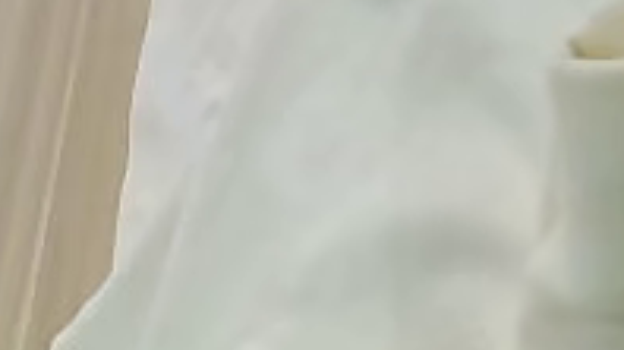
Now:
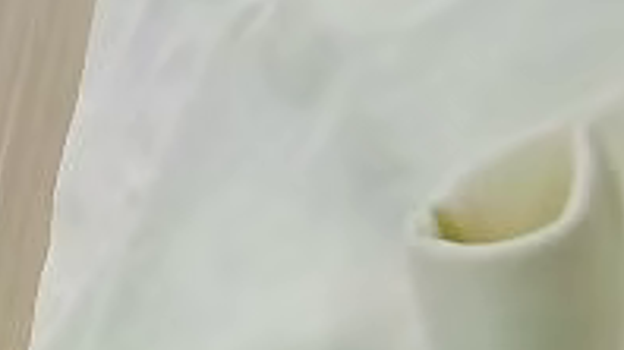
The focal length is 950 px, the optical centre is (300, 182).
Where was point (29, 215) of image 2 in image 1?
[103, 137]
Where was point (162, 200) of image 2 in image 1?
[245, 103]
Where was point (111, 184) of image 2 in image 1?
[190, 95]
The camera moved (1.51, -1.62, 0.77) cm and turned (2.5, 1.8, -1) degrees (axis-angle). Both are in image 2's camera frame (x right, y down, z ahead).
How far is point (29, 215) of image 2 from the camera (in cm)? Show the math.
Match in image 1: (103, 137)
Lens distortion: small
Without the rotation = (103, 137) rotated by (-2.5, -1.8, 1) degrees = (72, 175)
Disparity in x = 72 - 29 = 43 px
Pixels from centre = 72 - 300 = -228 px
Depth = (focal length * move right - pixels from centre * move ahead) / disparity = (950 * 1.51 - (-228) * 0.77) / 43 = (1434.5 - (-175.56)) / 43 = 1610.06 / 43 = 37.4 cm
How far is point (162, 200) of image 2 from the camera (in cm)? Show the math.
Match in image 1: (245, 103)
Lens distortion: small
Without the rotation = (245, 103) rotated by (-2.5, -1.8, 1) degrees = (216, 143)
Disparity in y = 143 - 200 = -57 px
Pixels from centre = 143 - 182 = -39 px
Depth = (focal length * move down - pixels from centre * move ahead) / disparity = (950 * (-1.62) - (-39) * 0.77) / (-57) = (-1539 - (-30.03)) / (-57) = -1508.97 / (-57) = 26.5 cm
